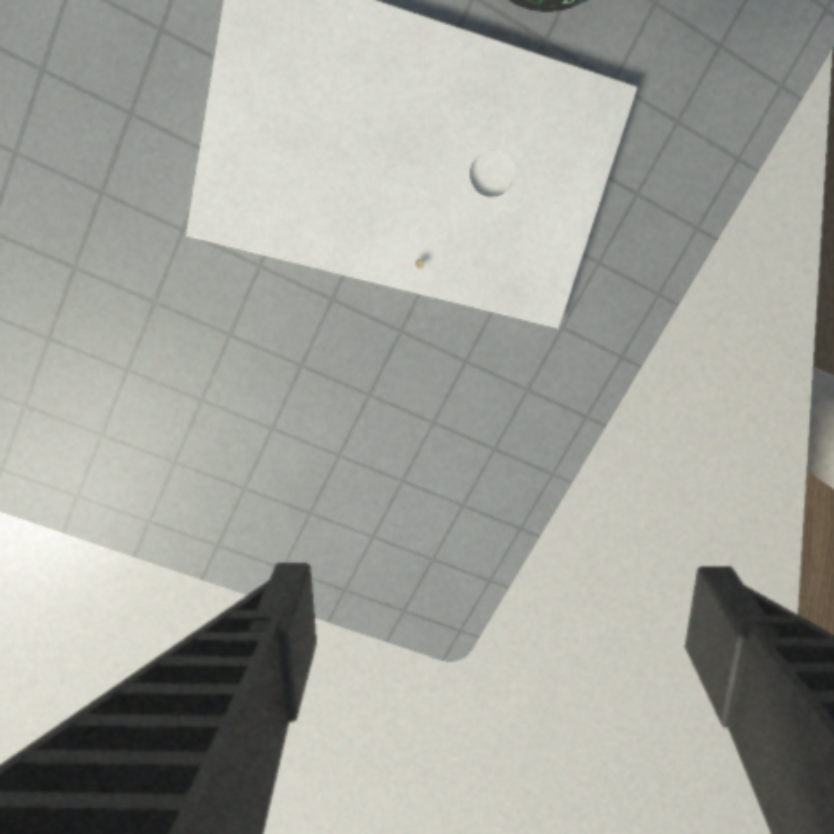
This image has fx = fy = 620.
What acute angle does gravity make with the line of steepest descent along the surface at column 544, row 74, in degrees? 90
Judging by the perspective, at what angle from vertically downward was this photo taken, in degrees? 22
